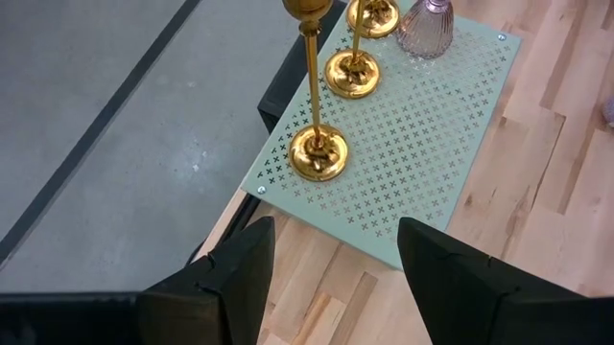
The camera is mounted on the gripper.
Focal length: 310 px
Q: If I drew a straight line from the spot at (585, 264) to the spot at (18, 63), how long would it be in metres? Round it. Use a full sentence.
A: Taking depth into account, the spot at (585, 264) and the spot at (18, 63) are 2.3 m apart.
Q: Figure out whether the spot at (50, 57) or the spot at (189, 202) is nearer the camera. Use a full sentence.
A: In this photo, of the spot at (189, 202) and the spot at (50, 57), the one closer to the camera is the spot at (189, 202).
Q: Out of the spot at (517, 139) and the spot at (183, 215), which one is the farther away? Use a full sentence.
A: Of the spot at (517, 139) and the spot at (183, 215), the more distant from the viewpoint is the spot at (183, 215).
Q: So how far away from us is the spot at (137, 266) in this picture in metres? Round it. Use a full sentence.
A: Relative to the camera, the spot at (137, 266) sits at a depth of 1.3 m.
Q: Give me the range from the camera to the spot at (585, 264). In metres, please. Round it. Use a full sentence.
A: The estimated depth of the spot at (585, 264) from the camera is 0.4 m.
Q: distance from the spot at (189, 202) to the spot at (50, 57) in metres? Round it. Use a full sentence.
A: From the spot at (189, 202) to the spot at (50, 57) it is 1.1 m.
